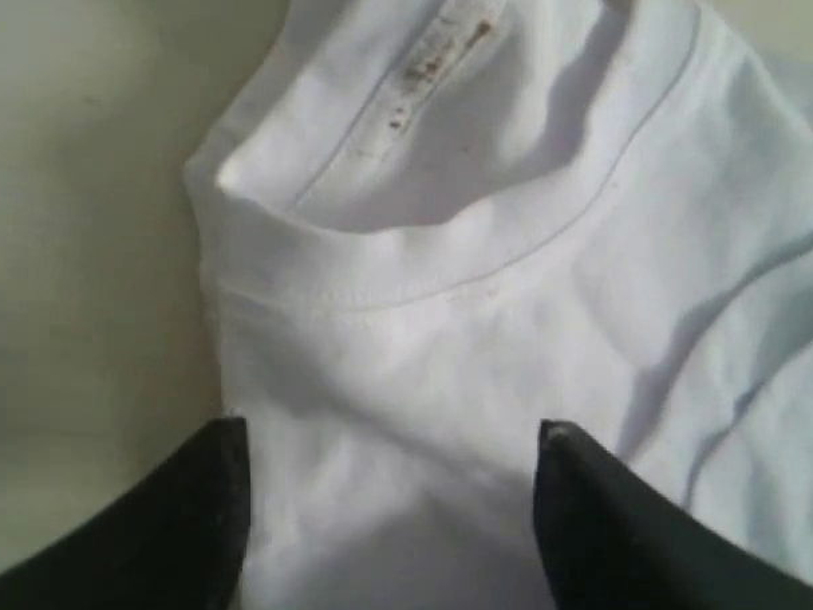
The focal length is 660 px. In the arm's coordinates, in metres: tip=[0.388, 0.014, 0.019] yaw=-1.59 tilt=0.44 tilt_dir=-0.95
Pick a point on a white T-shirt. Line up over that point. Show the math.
White T-shirt: pixel (489, 217)
Where the gripper would land: (340, 412)
Error right in the picture ≈ 0.037 m
Error up in the picture ≈ 0.046 m
Picture right, in the arm's axes = (cos(yaw), sin(yaw)) = (cos(-1.59), sin(-1.59)) = (-0.019, -1.000)
Picture up, in the arm's axes = (-sin(yaw), cos(yaw)) = (1.000, -0.019)
Move = error right × picture right + error up × picture up = 0.037 × (-0.019, -1.000) + 0.046 × (1.000, -0.019) = (0.045, -0.038) m
New position = tip + move = (0.388, 0.014) + (0.045, -0.038) = (0.433, -0.024) m
Length of the move = √(0.045² + (-0.038)²) = 0.059 m
Already lined up (within 0.02 m)? 0.059 ≥ 0.02, so no
